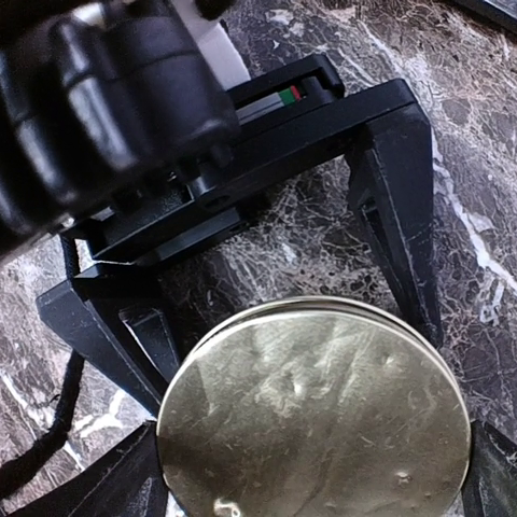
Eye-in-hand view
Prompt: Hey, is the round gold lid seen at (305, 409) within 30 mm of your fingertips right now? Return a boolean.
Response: true

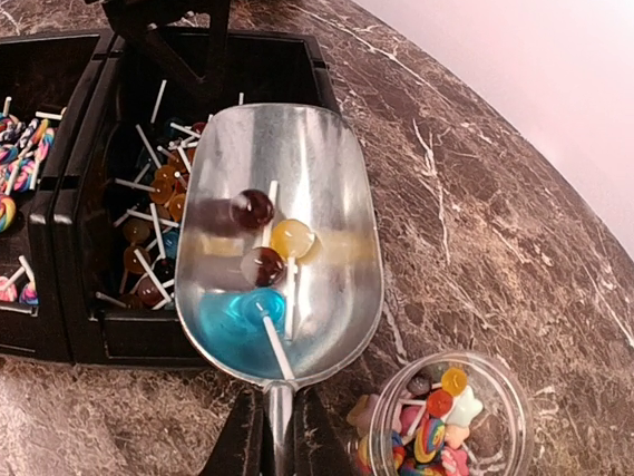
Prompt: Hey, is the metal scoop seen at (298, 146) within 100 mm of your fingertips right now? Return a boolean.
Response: true

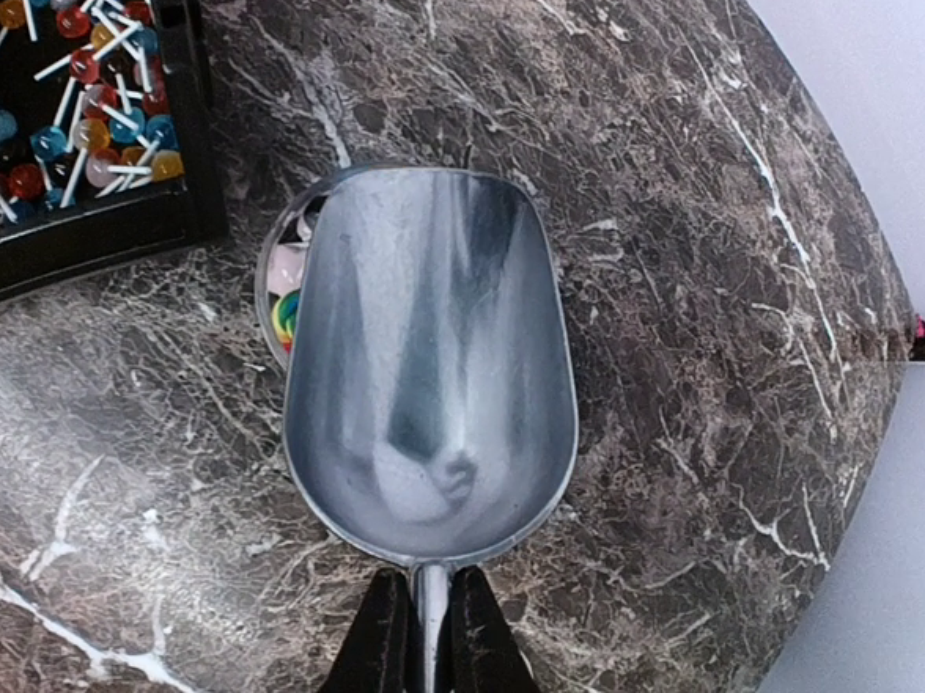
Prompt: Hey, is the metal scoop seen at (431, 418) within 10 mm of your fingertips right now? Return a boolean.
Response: false

